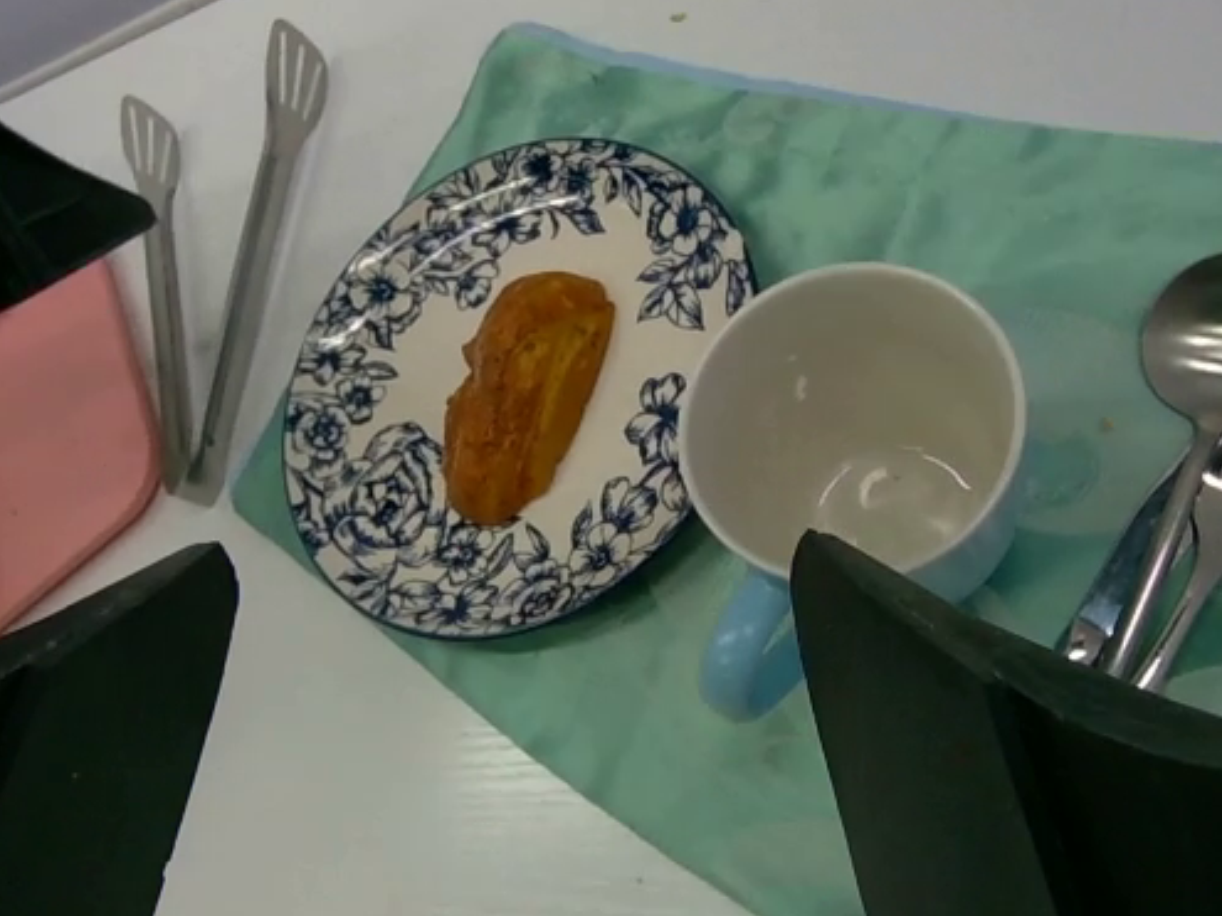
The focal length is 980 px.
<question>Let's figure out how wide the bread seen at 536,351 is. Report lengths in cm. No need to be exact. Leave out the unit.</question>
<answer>5</answer>
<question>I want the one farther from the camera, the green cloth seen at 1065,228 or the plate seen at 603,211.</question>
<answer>plate</answer>
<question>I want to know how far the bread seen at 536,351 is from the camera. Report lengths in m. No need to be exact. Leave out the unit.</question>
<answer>0.37</answer>
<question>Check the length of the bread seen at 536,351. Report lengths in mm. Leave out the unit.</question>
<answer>101</answer>
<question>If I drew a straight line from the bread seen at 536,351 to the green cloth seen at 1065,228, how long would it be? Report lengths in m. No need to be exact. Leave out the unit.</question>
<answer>0.19</answer>
